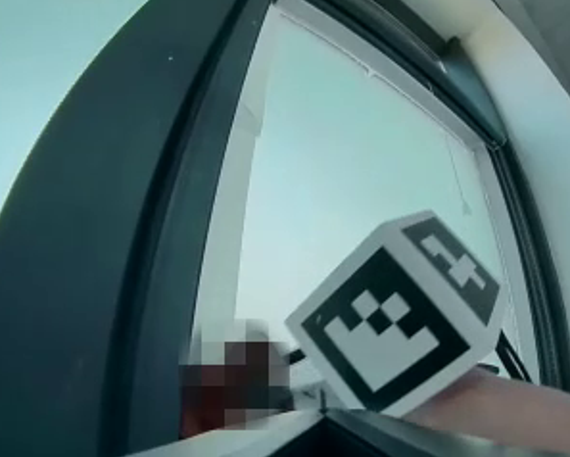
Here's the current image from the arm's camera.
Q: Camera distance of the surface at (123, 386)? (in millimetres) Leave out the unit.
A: 140
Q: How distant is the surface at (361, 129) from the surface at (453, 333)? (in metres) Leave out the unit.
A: 0.504
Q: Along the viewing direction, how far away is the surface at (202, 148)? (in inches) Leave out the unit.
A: 9.4
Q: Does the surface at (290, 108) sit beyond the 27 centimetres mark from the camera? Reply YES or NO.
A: YES
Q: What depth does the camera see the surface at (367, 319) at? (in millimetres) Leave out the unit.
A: 105
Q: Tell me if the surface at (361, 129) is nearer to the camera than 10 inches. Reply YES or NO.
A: NO
